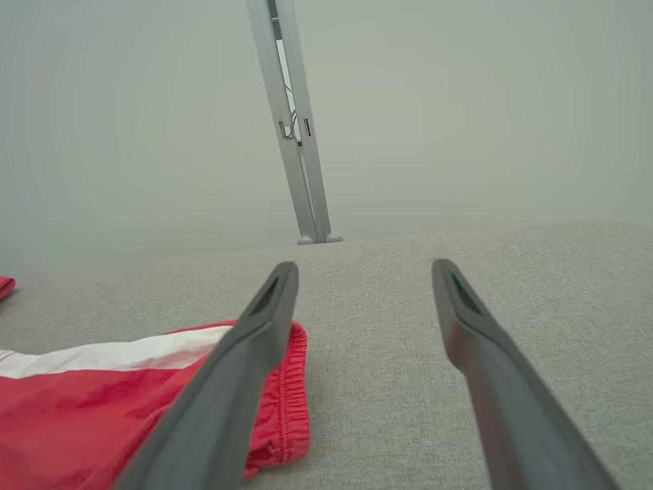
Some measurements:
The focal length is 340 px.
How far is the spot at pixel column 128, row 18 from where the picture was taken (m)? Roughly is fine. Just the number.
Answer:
0.63
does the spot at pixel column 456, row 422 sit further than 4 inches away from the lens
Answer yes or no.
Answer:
Yes
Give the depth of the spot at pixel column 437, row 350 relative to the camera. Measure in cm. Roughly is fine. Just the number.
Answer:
27
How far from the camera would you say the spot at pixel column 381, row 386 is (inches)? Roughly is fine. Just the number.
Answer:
10
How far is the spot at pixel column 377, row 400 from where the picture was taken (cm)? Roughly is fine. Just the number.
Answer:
24
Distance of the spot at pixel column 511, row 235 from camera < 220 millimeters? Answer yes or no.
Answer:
No
